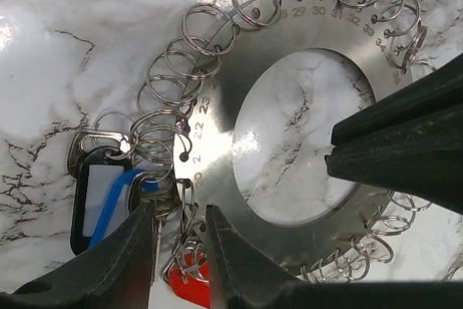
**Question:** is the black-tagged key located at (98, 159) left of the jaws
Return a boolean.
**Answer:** True

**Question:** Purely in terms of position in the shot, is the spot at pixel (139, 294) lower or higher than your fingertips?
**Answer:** Lower

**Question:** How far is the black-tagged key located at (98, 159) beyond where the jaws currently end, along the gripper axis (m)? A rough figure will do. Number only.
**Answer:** 0.02

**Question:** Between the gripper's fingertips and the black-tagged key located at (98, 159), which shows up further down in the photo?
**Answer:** The gripper's fingertips

